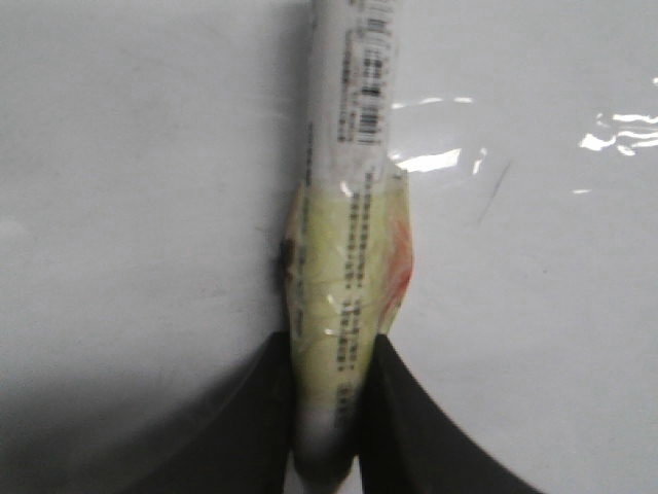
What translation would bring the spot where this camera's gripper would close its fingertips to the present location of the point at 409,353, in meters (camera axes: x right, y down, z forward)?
(0.021, 0.000, 0.015)

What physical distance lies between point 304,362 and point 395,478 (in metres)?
0.03

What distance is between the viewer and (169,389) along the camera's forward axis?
0.12m

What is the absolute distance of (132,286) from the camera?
0.12 m

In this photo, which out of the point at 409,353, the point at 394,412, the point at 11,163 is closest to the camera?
the point at 394,412

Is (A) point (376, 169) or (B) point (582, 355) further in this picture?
(B) point (582, 355)

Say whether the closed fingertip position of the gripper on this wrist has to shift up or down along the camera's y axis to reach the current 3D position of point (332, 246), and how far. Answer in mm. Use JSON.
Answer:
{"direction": "up", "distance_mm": 29}

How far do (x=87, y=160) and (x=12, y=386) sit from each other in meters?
0.06

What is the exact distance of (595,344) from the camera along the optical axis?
0.14m

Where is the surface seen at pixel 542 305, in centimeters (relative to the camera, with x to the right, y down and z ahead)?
(5.6, 2.1, 13.4)

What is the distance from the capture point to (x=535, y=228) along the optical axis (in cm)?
13.0

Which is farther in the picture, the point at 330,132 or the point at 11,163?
the point at 11,163

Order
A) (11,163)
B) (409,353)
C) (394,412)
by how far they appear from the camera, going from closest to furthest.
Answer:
(394,412)
(11,163)
(409,353)

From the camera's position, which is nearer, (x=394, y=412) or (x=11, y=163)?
(x=394, y=412)

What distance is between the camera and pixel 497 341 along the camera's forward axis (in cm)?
13.4

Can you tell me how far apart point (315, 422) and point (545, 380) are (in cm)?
7.2

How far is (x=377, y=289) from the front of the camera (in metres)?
0.10

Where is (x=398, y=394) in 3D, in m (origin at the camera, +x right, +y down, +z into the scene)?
(0.012, 0.029, 0.087)

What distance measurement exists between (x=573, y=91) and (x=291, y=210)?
77 millimetres

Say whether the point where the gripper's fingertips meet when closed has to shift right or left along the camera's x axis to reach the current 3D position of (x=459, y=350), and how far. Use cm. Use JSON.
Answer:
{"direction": "right", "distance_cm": 3.4}

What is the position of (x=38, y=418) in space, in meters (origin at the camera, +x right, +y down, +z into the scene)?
(-0.069, 0.045, 0.121)

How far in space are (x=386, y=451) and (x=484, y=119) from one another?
80mm

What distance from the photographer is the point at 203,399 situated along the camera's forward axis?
0.411 ft

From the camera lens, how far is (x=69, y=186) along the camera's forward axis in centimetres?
11.3

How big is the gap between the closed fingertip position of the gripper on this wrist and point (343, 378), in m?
0.02

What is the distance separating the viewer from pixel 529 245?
13.1cm

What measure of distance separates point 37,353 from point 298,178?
7.3 cm
